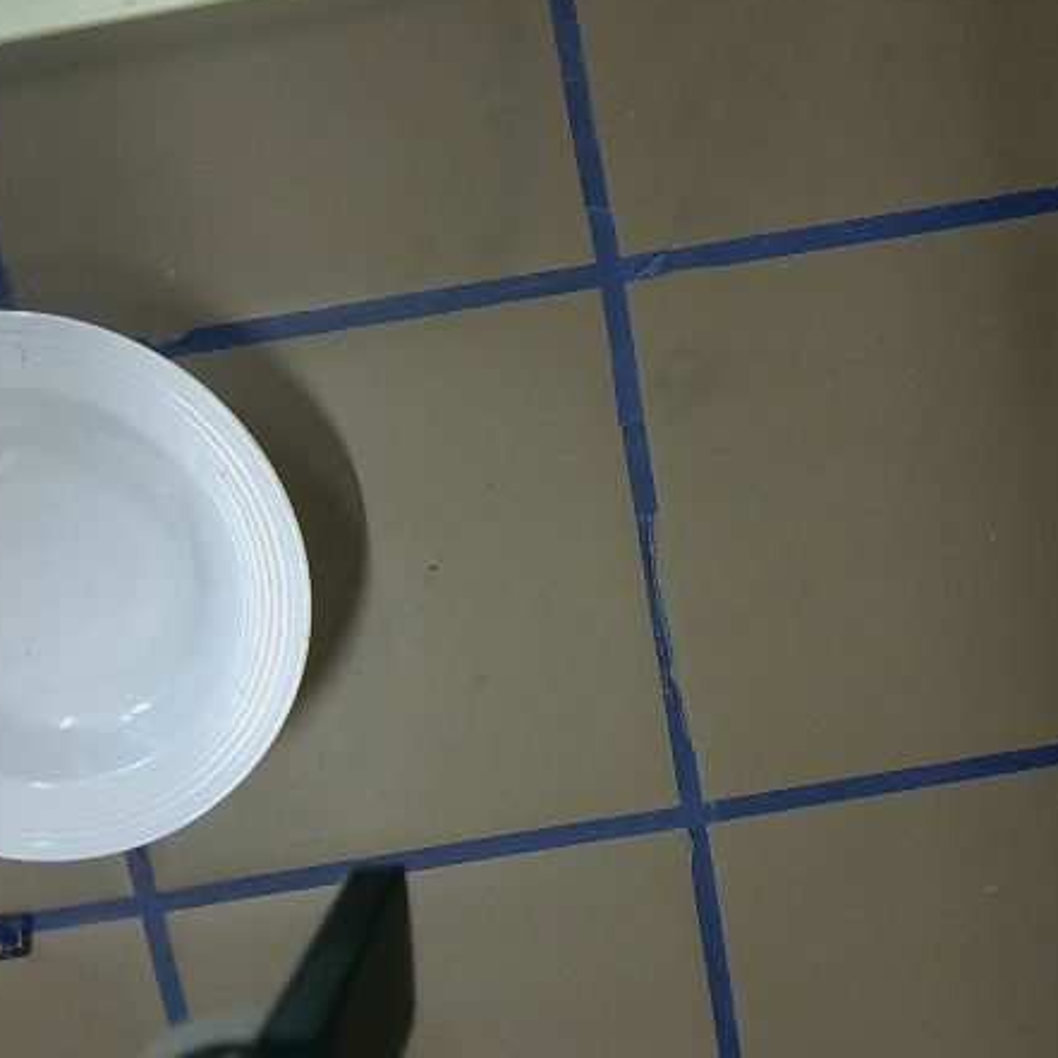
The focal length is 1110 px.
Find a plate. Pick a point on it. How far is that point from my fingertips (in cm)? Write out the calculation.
Where the fingertips would meet: pixel (740, 884), depth ≈ 16.0 cm
Plate: pixel (96, 566), depth ≈ 46.8 cm
Ahead = object depth − fingertip depth = 46.8 − 16.0 = 30.8 cm
Right of the fingertips ≈ -24.8 cm
Down from the fingertips ≈ -2.3 cm
Total distance = √(ahead² + right² + down²) = √(30.8² + (-24.8)² + (-2.3)²) = 39.6 cm
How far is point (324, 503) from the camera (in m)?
0.47
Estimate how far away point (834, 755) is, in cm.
49.8
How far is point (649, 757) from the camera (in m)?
0.50
